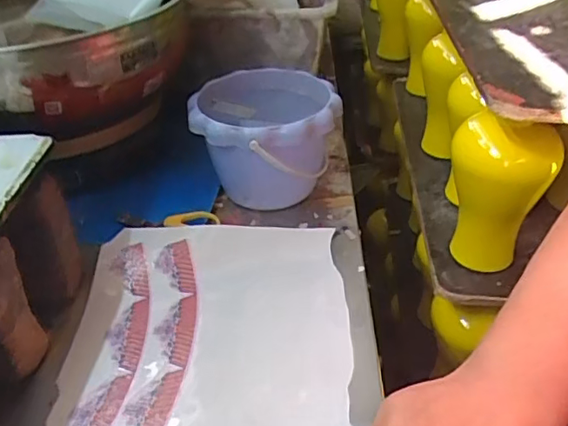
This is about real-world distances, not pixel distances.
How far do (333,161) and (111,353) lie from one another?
36.3cm

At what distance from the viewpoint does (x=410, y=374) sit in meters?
1.08

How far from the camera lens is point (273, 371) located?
0.44 m

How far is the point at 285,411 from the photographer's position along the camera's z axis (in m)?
0.41

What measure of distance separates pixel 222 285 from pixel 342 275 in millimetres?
113

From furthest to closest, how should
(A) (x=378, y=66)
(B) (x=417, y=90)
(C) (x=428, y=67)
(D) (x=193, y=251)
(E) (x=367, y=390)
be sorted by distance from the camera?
(A) (x=378, y=66) > (B) (x=417, y=90) > (C) (x=428, y=67) > (D) (x=193, y=251) > (E) (x=367, y=390)

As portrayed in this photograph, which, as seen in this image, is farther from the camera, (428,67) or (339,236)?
(428,67)

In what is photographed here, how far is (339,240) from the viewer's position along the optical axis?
56.3 centimetres

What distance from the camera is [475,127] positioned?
56.3cm

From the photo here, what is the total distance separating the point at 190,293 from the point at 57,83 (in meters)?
0.22

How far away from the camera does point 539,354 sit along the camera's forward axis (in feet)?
1.03

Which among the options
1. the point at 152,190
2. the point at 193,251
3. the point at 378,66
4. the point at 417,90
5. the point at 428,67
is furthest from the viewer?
the point at 378,66

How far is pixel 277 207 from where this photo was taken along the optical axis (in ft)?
1.99

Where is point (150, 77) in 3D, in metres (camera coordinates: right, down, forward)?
(-0.132, -0.134, 0.547)

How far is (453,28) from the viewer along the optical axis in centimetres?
64.4

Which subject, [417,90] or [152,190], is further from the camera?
[417,90]

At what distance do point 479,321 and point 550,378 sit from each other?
14.46 inches

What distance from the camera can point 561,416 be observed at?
0.993ft

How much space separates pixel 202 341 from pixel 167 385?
0.165ft

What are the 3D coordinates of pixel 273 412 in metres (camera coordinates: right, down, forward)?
(-0.008, 0.147, 0.408)

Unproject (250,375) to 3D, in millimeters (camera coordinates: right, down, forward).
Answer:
(-26, 128, 437)

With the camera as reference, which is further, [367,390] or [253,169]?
[253,169]

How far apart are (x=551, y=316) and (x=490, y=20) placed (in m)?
0.43
